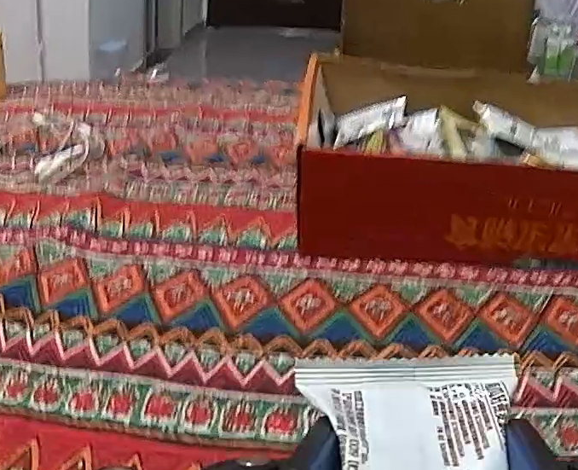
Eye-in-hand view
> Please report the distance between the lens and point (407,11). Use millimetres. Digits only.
1192
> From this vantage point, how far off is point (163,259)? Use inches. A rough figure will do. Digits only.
15
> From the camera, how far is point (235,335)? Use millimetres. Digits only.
311
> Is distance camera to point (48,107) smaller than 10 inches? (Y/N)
N
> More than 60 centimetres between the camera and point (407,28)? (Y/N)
Y
